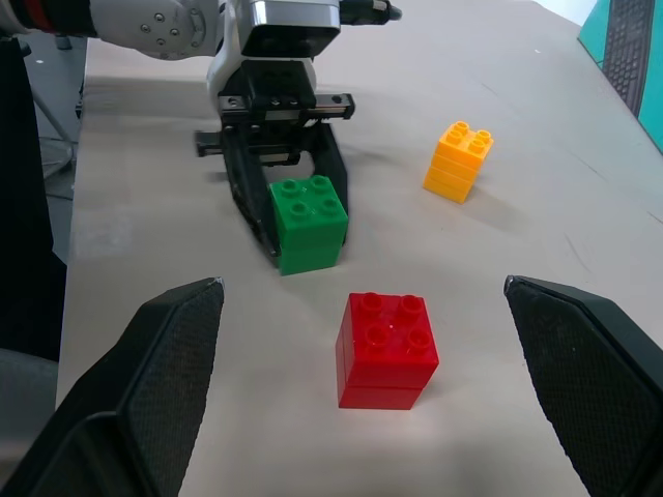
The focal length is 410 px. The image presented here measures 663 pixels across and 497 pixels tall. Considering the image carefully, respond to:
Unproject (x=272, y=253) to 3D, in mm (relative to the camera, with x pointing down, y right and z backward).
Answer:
(2, -27, -200)

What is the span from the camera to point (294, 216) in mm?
186

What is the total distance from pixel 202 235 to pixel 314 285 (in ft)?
0.213

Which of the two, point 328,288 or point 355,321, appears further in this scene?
point 328,288

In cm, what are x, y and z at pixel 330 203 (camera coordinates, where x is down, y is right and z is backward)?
(-2.2, 0.2, -19.7)

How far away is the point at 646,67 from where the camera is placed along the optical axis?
403mm

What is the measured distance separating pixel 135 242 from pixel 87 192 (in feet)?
0.177

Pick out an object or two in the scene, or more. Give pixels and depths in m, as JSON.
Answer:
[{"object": "red cube", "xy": [384, 349], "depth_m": 0.145}]

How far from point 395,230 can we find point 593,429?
0.571 ft

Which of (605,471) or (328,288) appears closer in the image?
(605,471)

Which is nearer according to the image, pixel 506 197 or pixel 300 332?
pixel 300 332

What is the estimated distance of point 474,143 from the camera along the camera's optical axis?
250 millimetres

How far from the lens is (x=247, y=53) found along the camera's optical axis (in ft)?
0.646

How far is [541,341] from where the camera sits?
86 millimetres

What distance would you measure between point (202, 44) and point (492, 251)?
0.220 meters

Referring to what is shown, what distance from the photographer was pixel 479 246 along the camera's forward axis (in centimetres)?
23.7

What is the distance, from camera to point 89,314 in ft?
0.571

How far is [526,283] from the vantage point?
0.092 meters
